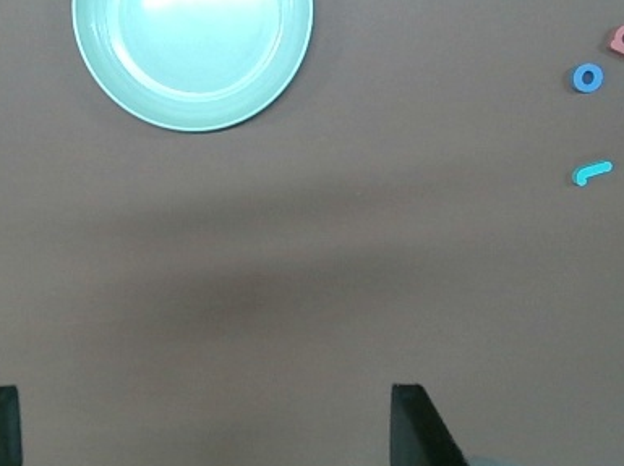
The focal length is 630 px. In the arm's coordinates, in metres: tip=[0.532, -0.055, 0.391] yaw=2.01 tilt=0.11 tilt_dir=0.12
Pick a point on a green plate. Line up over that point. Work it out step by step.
Green plate: pixel (195, 8)
Where the gripper would land: (250, 146)
Gap right in the picture ~ -0.045 m
Gap up in the picture ~ 0.118 m
Picture right, in the arm's axes = (cos(yaw), sin(yaw)) = (cos(2.01), sin(2.01)) = (-0.425, 0.905)
Picture up, in the arm's axes = (-sin(yaw), cos(yaw)) = (-0.905, -0.425)
Move = gap right * picture right + gap up * picture up = -0.045 * (-0.425, 0.905) + 0.118 * (-0.905, -0.425) = (-0.088, -0.091) m
Goal = tip + move = (0.532, -0.055) + (-0.088, -0.091) = (0.444, -0.146) m
Length of the move = sqrt((-0.088)**2 + (-0.091)**2) = 0.127 m
Already lined up (within 0.02 m)? 0.127 >= 0.02, so no
